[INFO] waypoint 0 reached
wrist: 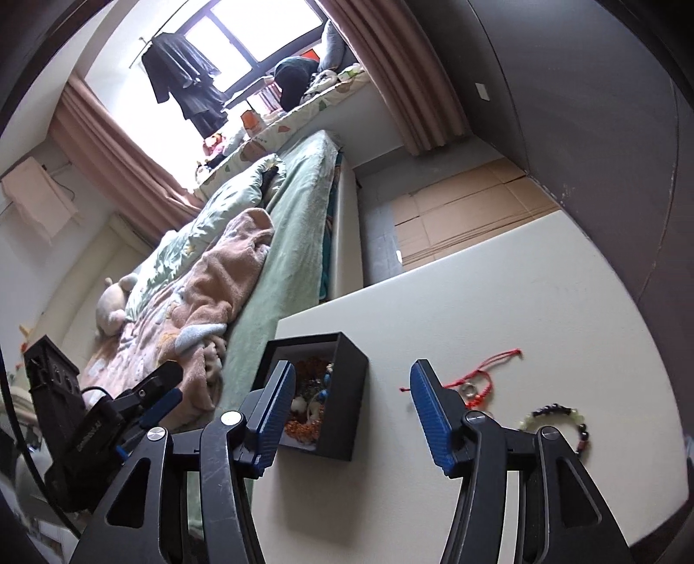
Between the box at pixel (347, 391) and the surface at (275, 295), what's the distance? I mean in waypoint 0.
0.288 metres.
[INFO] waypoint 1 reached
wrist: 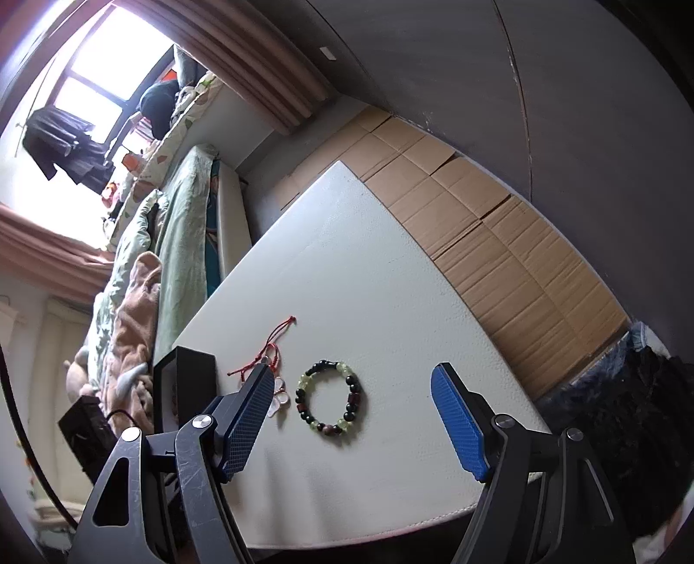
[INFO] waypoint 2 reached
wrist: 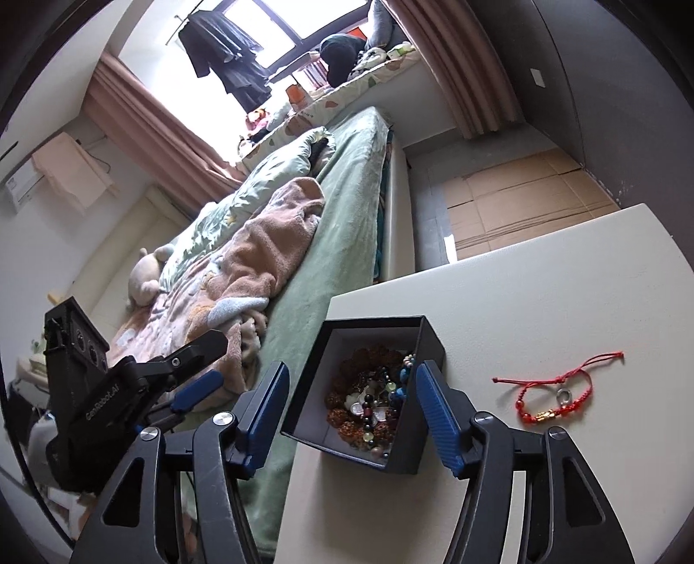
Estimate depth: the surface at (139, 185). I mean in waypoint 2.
1.722 metres.
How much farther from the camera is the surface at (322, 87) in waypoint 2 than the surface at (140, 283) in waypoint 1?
1.100 metres.
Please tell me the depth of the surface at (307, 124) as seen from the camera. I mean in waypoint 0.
1.378 metres.
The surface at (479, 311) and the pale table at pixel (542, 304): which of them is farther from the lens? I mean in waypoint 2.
The surface at (479, 311).
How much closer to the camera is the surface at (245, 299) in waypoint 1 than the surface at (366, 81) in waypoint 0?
0.842 metres.
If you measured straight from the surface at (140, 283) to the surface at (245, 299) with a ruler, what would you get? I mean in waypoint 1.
0.525 metres.
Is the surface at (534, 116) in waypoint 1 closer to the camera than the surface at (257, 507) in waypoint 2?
No.
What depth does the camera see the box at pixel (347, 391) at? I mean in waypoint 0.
0.238 metres.
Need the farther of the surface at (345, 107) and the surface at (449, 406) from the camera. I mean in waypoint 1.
The surface at (345, 107).
